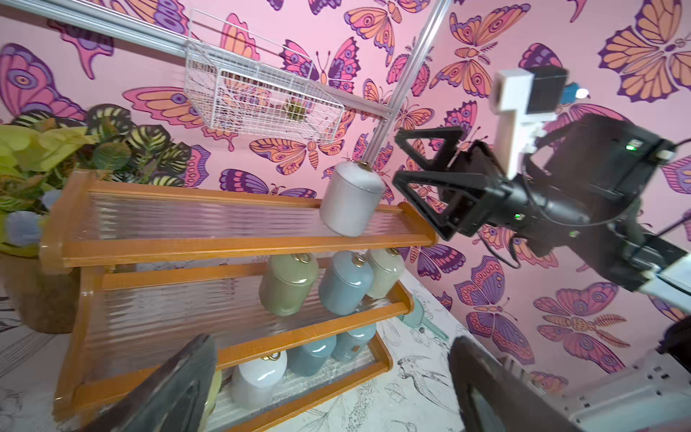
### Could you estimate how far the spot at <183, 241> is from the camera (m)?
0.230

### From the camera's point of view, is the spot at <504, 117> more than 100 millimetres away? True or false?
True

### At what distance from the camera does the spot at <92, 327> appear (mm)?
262

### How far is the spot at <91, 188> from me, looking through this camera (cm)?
23.4

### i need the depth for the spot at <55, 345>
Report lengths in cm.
36.1

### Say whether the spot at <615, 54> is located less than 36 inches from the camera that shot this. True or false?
True

